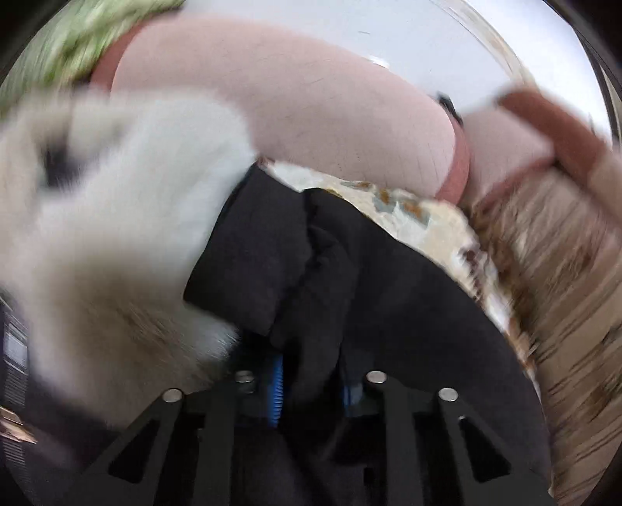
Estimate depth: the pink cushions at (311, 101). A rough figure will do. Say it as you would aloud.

thirty centimetres

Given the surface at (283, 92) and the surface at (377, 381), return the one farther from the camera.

the surface at (283, 92)

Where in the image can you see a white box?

not visible

